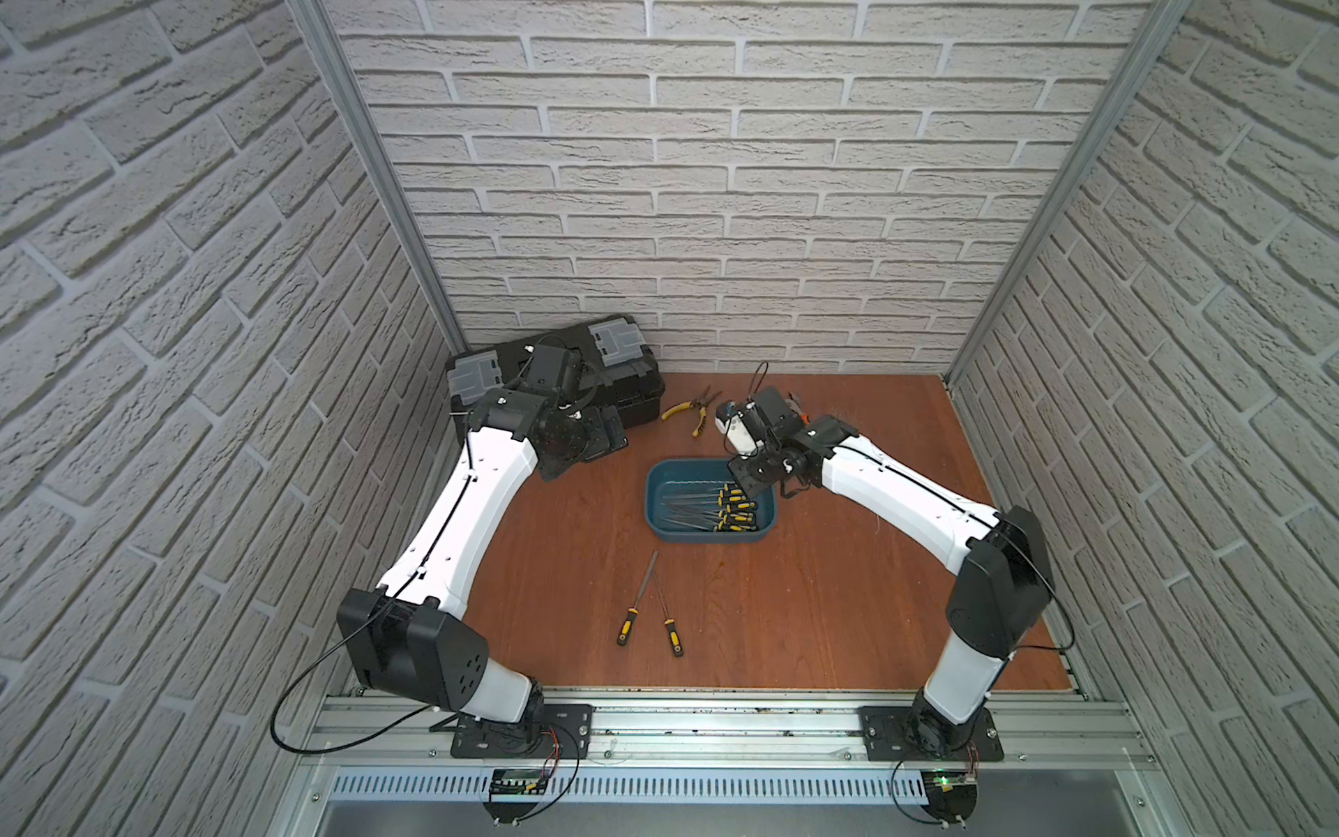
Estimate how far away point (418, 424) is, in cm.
103.8
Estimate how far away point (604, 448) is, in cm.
70.3
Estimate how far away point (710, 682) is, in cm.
80.8
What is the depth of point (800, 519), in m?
0.995
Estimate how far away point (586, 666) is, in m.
0.820
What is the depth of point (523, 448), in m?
0.511
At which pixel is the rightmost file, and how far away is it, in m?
(729, 511), 0.981 m
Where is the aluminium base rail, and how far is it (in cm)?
(670, 750), 74.4 cm
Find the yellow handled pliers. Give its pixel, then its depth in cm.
(702, 400), 116.9 cm
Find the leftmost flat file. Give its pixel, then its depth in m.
(625, 632), 0.838 m
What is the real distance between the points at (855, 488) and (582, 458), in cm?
36.1
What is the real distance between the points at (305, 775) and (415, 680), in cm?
51.7
